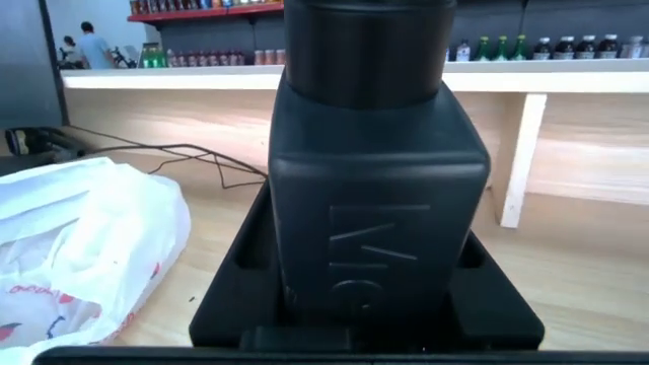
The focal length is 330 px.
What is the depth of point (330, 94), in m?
0.062
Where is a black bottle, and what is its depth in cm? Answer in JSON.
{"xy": [379, 156], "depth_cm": 5.3}
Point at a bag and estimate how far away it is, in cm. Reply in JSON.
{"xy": [95, 223], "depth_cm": 34.6}
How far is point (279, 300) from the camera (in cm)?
7.4
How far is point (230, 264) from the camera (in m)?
0.080
